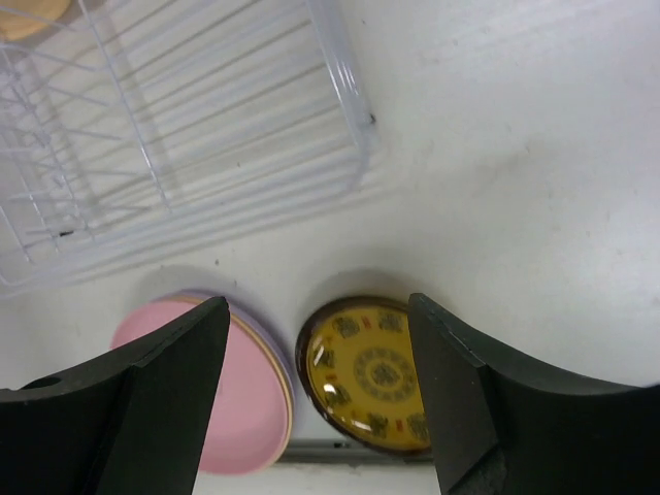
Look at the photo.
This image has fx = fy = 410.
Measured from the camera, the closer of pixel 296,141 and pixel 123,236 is pixel 296,141.
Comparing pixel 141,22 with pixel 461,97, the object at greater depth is pixel 141,22.
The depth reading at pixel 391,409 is 36.6cm.
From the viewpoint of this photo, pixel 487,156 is 27.8cm away.
